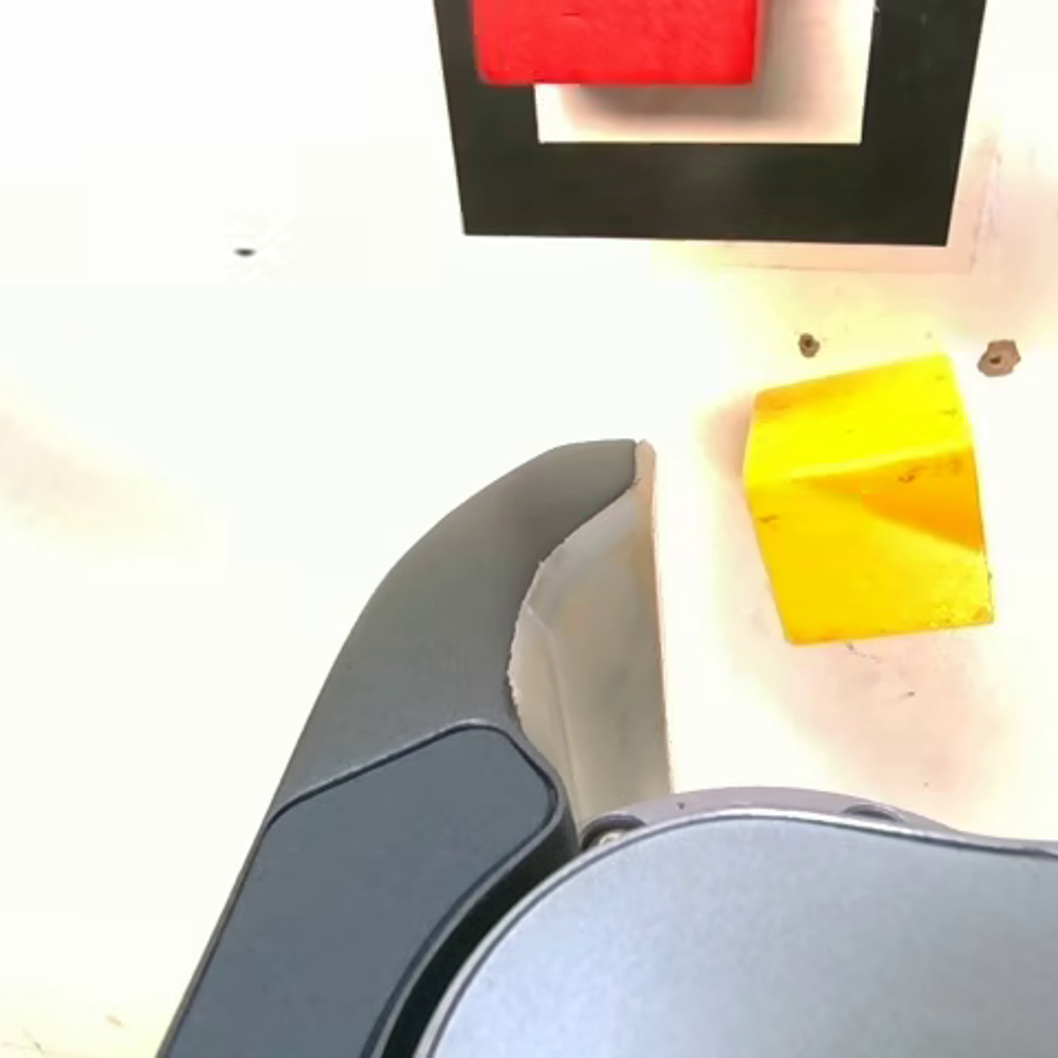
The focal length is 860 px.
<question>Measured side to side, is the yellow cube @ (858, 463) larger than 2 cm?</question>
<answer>Yep.</answer>
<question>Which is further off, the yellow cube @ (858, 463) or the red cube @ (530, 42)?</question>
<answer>The yellow cube.</answer>
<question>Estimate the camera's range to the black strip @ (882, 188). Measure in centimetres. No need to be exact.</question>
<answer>16 cm.</answer>
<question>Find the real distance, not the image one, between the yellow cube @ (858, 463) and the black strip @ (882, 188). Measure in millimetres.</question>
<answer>55 mm.</answer>
